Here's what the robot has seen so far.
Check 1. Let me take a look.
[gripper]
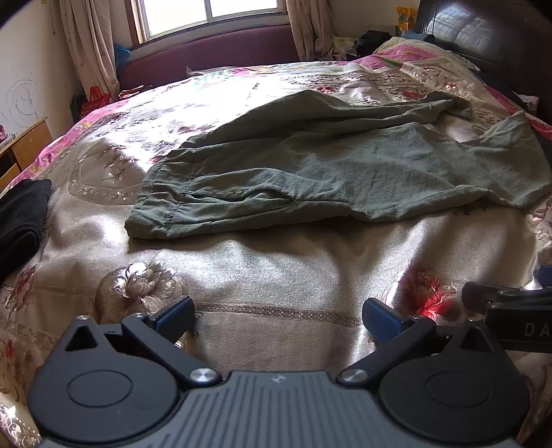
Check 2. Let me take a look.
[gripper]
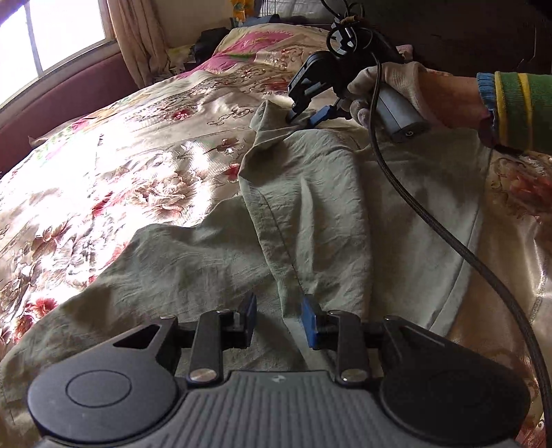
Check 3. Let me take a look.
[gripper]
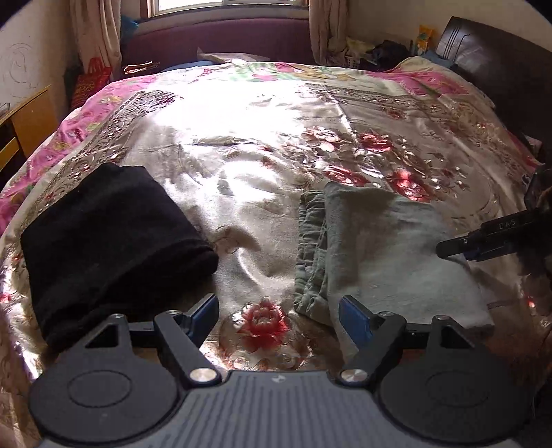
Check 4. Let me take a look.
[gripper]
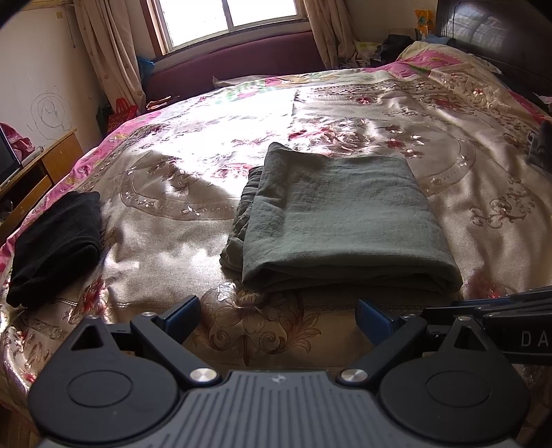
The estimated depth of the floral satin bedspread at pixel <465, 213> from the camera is 25 centimeters.
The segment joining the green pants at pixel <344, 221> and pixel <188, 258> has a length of 17 centimeters.
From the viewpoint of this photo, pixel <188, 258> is 27 centimeters away.
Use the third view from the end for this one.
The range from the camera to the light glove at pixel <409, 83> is 19 centimeters.
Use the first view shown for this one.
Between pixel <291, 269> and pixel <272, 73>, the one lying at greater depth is pixel <272, 73>.
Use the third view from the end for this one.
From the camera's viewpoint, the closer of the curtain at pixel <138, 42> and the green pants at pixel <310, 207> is the green pants.
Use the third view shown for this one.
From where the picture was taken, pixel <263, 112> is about 58 centimeters away.
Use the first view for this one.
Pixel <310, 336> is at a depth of 14 centimeters.
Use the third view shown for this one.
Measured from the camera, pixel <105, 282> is 21 centimeters away.
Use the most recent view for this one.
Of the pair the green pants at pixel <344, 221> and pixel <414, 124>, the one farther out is pixel <414, 124>.
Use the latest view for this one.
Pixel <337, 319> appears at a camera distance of 17 centimeters.
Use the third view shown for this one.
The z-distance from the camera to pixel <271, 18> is 155 centimeters.
